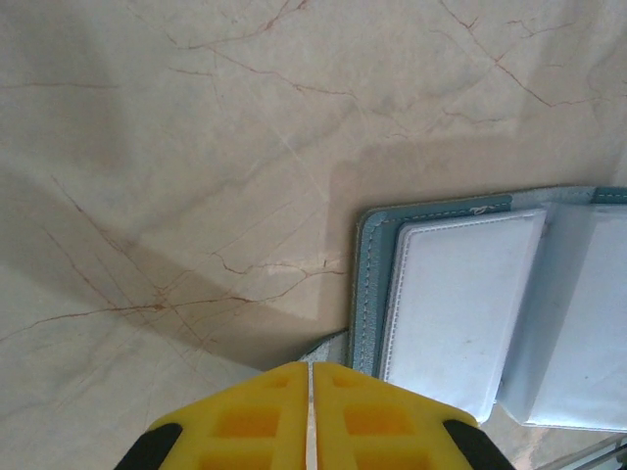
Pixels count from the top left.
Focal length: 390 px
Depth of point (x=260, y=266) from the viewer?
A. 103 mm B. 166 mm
A
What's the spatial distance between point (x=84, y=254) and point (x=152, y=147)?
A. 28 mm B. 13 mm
A
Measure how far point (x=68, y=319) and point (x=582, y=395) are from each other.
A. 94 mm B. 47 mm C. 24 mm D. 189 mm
D
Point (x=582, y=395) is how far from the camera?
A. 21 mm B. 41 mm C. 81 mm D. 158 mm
D
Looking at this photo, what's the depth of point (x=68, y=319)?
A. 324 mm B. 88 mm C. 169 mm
B
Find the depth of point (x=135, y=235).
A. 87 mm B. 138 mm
A
